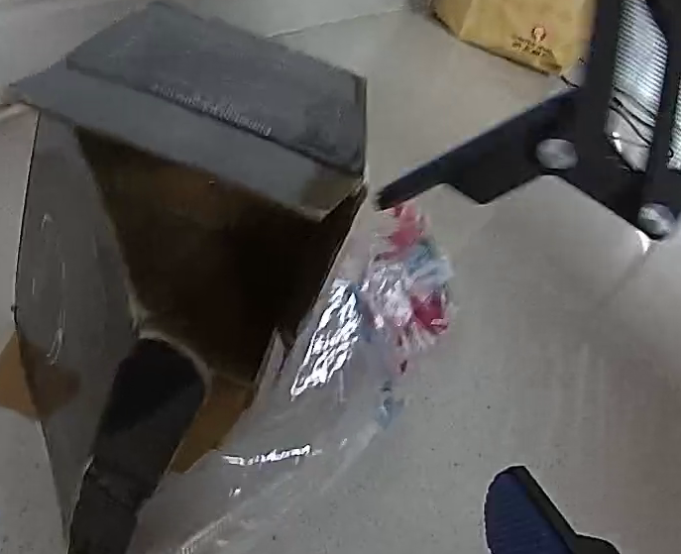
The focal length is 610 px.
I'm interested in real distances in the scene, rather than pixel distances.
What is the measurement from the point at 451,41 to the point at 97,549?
0.753 meters

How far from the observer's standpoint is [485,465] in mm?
199

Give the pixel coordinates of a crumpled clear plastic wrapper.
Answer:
(241,496)

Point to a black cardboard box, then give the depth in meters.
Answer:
(200, 198), 0.103 meters

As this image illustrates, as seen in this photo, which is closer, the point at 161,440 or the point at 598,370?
the point at 161,440

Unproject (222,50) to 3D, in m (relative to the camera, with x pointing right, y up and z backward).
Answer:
(-0.032, 0.065, -0.165)

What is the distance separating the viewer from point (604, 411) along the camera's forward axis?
9.99 inches

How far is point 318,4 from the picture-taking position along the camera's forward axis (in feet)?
1.685

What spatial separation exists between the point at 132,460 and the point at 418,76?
1.652ft

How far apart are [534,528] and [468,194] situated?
3.57 inches

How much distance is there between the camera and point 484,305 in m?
0.276

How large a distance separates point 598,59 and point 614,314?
234 millimetres

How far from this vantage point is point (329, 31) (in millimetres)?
549

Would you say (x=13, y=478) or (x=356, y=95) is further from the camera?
(x=356, y=95)

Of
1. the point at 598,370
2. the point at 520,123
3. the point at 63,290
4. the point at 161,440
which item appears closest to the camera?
the point at 161,440

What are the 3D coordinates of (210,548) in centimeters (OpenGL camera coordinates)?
(-3.1, -6.7, -13.8)

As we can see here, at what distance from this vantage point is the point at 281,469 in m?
0.164

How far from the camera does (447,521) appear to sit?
0.174m

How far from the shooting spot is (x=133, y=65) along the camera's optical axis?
132 mm
